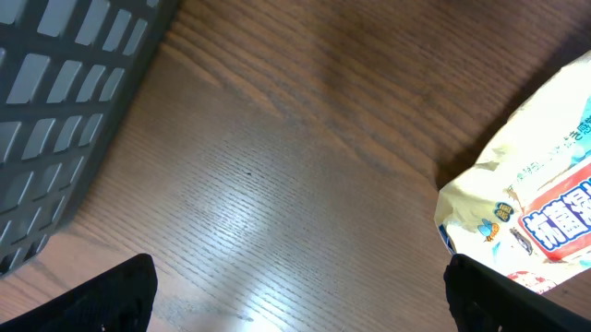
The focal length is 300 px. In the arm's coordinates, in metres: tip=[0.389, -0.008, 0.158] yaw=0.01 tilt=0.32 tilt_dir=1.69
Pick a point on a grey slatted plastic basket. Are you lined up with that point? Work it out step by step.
Grey slatted plastic basket: at (78, 44)
Spot straight below the gripper: (303, 179)
Error right in the image ≈ -0.115 m
Error up in the image ≈ 0.087 m
Image right, in the arm's axes = (cos(yaw), sin(yaw)) = (cos(0.01), sin(0.01)) = (1.000, 0.010)
Image up, in the arm's axes = (-sin(yaw), cos(yaw)) = (-0.010, 1.000)
Move = error right × image right + error up × image up = -0.115 × (1.000, 0.010) + 0.087 × (-0.010, 1.000) = (-0.116, 0.086) m
Goal = tip + move = (0.389, -0.008) + (-0.116, 0.086) = (0.273, 0.078) m
Distance to move = √((-0.116)² + 0.086²) = 0.144 m
Lined up (within 0.02 m)? 0.144 ≥ 0.02, so no
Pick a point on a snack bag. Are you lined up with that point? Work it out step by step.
Snack bag: at (513, 210)
Spot straight below the gripper: (303, 179)
Error right in the image ≈ 0.156 m
Error up in the image ≈ -0.014 m
Image right, in the arm's axes = (cos(yaw), sin(yaw)) = (cos(0.01), sin(0.01)) = (1.000, 0.010)
Image up, in the arm's axes = (-sin(yaw), cos(yaw)) = (-0.010, 1.000)
Move = error right × image right + error up × image up = 0.156 × (1.000, 0.010) + (-0.014) × (-0.010, 1.000) = (0.156, -0.012) m
Goal = tip + move = (0.389, -0.008) + (0.156, -0.012) = (0.545, -0.020) m
Distance to move = √(0.156² + (-0.012)²) = 0.156 m
Lined up (within 0.02 m)? 0.156 ≥ 0.02, so no
